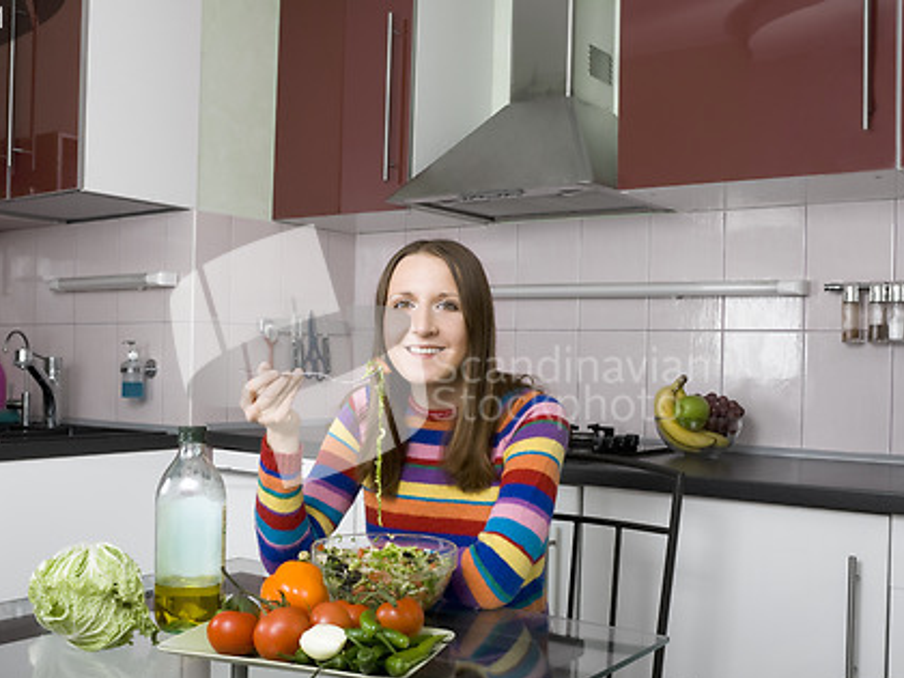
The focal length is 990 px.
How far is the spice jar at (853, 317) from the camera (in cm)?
239.1
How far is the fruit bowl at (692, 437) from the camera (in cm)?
242.2
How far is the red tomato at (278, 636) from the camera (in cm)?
96.4
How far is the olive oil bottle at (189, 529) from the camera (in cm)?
111.8
